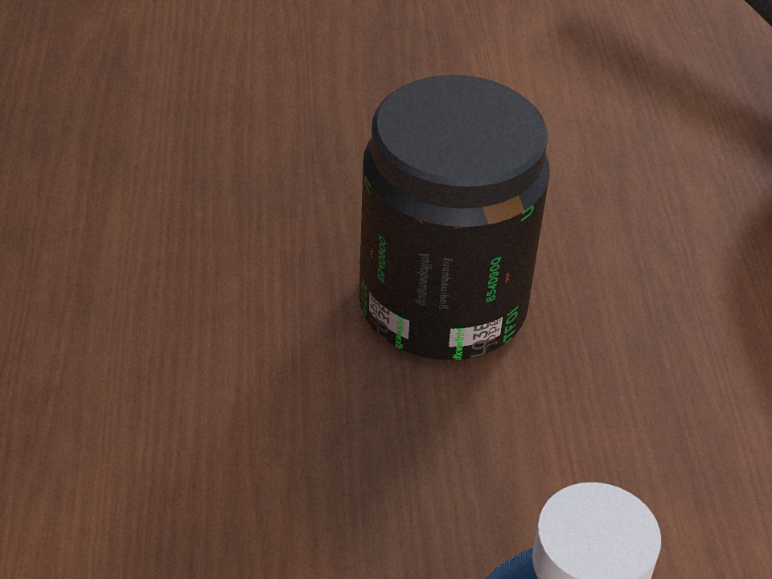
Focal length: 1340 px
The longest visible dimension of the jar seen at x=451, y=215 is twelve centimetres.
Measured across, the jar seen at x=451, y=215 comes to seven centimetres.
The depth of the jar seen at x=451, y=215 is fifty-two centimetres.
